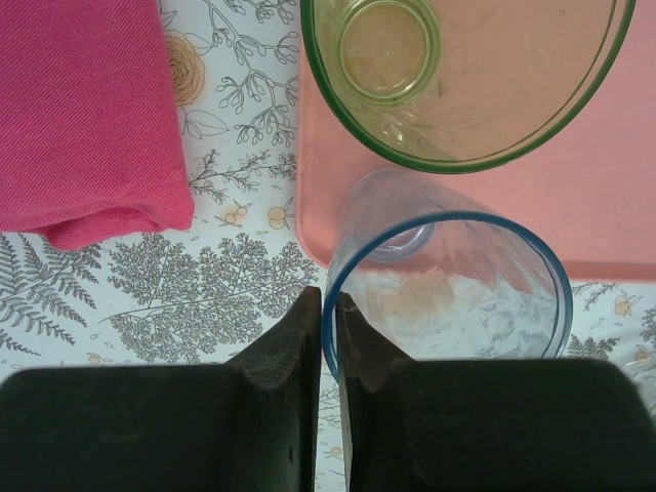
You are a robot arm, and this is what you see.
Question: By how much should the gripper move forward to bring its tips level with the magenta cloth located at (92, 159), in centimetres? Answer in a sentence.
Answer: The forward offset of the magenta cloth from the gripper's fingertips along the approach axis is 8.6 centimeters.

Question: Where does the salmon-pink rectangular tray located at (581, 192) sit laterally compared with the fingertips, in centimetres? Answer in a sentence.
Answer: The left/right displacement of the salmon-pink rectangular tray relative to the tool tip is 16.8 centimeters to the right.

Question: How far left or right of the fingertips is the magenta cloth, in centimetres? Answer in a sentence.
Answer: For the fingers to line up with the magenta cloth, the hand should shift 12.3 centimeters to the left.

Question: Is the salmon-pink rectangular tray still farther away than 20 centimeters along the line the tool tip is pointing?
Answer: No

